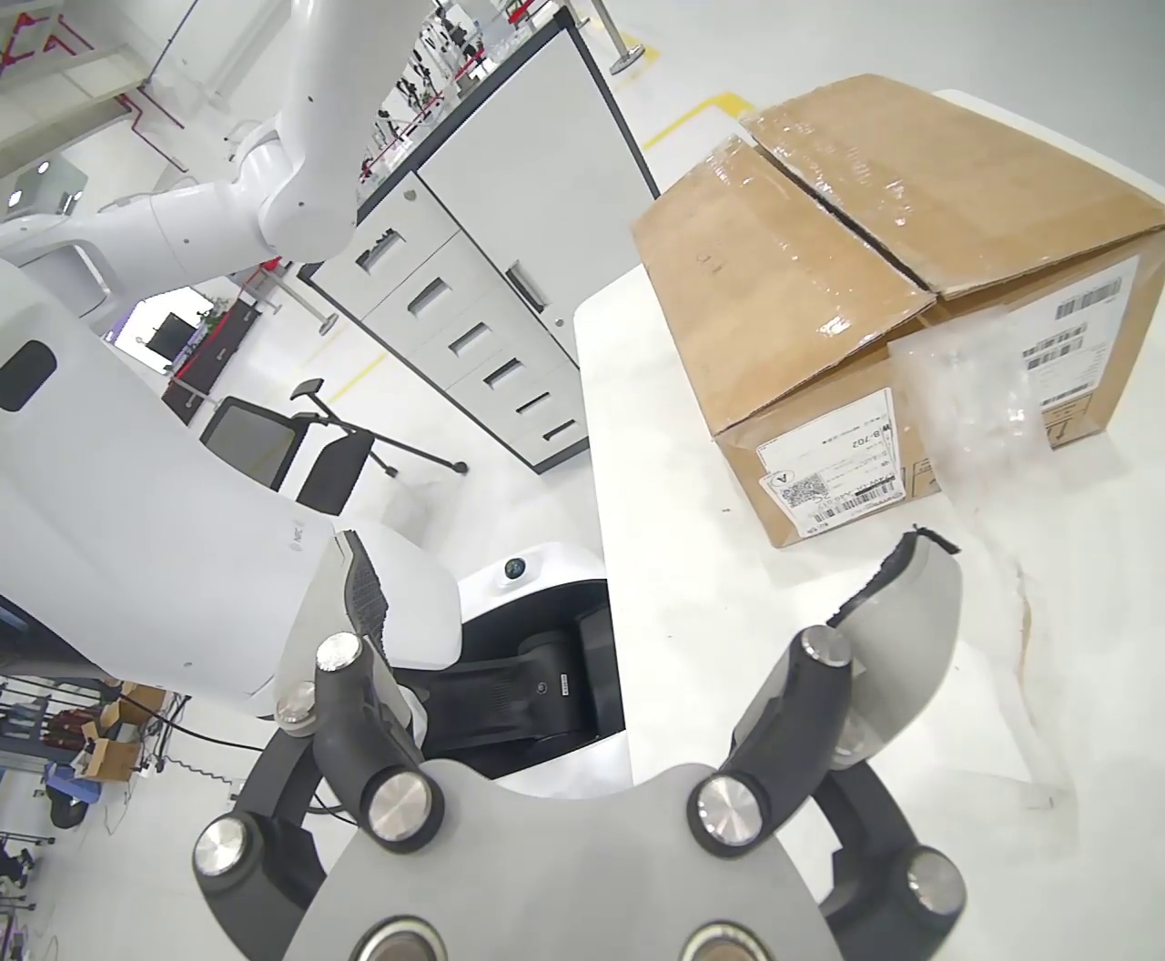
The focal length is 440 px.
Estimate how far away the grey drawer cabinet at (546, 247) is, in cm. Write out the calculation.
Actual size ≈ 68.5 cm
Edge pixels: (425, 378), (637, 149)
Size in the image = √((637 − 425)² + (378 − 149)²) = 312 px
Depth = focal length × actual size ÷ size in the image = 440 × 68.5 ÷ 312 = 96.6 cm
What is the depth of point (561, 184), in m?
0.82
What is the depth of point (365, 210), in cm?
81.0
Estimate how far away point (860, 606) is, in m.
0.08
